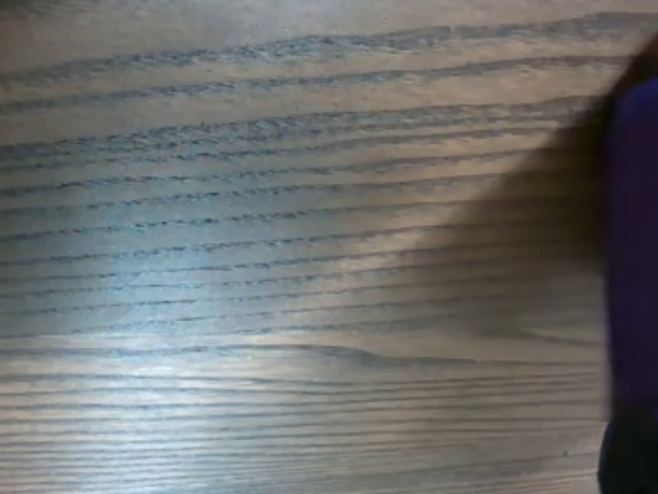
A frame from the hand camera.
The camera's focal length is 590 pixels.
Between the point at (512, 186) and the point at (89, 51), what's closest to the camera?
Options: the point at (512, 186) | the point at (89, 51)
the point at (89, 51)
Between the point at (493, 107) and the point at (42, 128), what's closest to the camera?
Options: the point at (42, 128) | the point at (493, 107)
the point at (42, 128)
Between the point at (26, 152) and the point at (172, 390), what's closest to the camera?
Options: the point at (26, 152) | the point at (172, 390)
the point at (26, 152)
From this vantage point, how far off is the point at (327, 283)?
Options: 26.7 centimetres | 16.9 centimetres | 42.0 centimetres
16.9 centimetres
What's the spatial distance between the point at (327, 283) and the point at (42, 128)?
Options: 8.6 centimetres | 13.7 centimetres | 3.4 centimetres | 5.4 centimetres
8.6 centimetres
